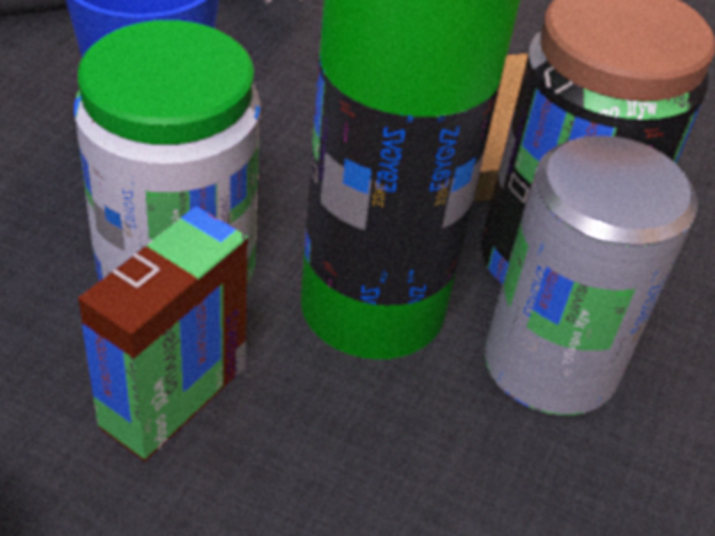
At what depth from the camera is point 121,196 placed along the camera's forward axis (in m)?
0.458

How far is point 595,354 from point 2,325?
28.5 centimetres

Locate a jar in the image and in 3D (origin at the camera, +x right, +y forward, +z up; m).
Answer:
(165, 135), at (-0.081, 0.433, 0.056)

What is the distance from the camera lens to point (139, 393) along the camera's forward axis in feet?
1.384

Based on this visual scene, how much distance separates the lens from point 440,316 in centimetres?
51.7

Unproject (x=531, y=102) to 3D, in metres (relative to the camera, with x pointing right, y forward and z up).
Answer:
(0.079, 0.481, 0.075)

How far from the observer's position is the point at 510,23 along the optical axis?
0.399 meters

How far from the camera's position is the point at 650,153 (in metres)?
0.448

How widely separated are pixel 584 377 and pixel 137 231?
0.214 metres

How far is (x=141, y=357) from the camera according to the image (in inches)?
16.10

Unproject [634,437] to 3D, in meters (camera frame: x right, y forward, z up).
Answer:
(0.130, 0.495, -0.080)

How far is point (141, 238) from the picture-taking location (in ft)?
1.552

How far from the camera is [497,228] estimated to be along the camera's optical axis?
1.763ft
